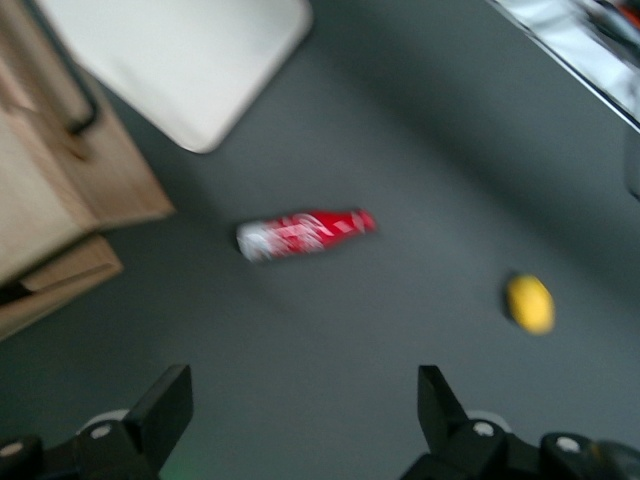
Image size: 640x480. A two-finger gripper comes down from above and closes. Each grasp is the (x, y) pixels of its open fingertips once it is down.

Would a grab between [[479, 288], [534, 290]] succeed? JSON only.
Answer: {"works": false, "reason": "finger_hits_object"}

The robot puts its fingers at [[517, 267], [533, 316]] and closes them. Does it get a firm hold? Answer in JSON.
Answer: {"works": false, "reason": "finger_hits_object"}

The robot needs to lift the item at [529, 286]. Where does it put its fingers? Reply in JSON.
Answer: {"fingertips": [[496, 304], [553, 301]]}

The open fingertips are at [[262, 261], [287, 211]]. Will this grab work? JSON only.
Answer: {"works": true}

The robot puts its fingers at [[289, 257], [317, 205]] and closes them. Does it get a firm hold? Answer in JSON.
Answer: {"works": true}

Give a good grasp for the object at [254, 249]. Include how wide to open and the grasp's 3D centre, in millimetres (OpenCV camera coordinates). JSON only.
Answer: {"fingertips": [[303, 206], [313, 253]], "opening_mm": 73, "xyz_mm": [-24, -15, 580]}

